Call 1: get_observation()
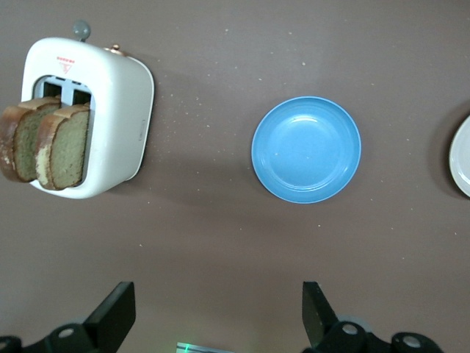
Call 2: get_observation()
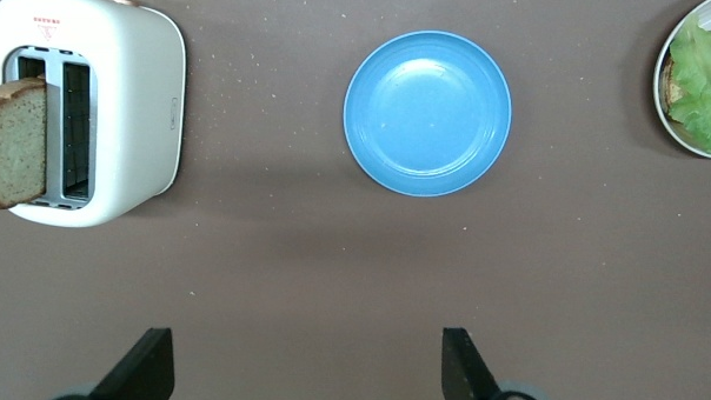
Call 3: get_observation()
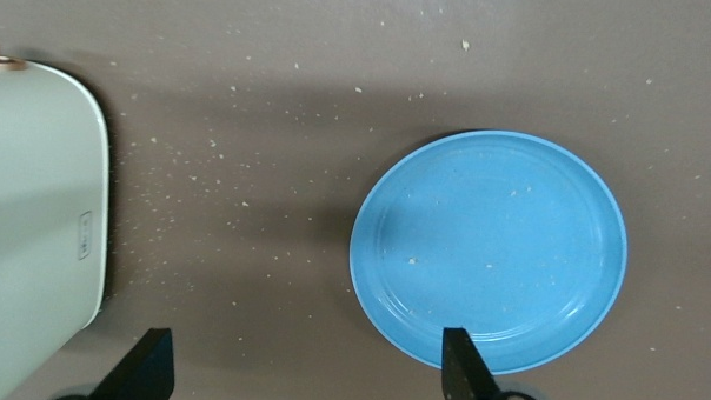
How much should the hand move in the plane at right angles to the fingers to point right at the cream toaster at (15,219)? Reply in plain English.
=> 181 mm to the left and 21 mm up to line up with the cream toaster at (15,219).
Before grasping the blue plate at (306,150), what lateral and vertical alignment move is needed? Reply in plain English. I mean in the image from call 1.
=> 140 mm to the right and 85 mm up in the tool frame.
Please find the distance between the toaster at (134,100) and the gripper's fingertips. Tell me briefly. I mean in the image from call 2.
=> 352 mm, roughly.
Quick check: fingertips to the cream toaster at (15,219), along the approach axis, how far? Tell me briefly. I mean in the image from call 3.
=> Approximately 105 mm.
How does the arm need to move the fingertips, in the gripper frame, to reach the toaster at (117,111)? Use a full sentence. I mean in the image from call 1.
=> The fingertips need to go 162 mm to the left, 138 mm up and 252 mm forward.
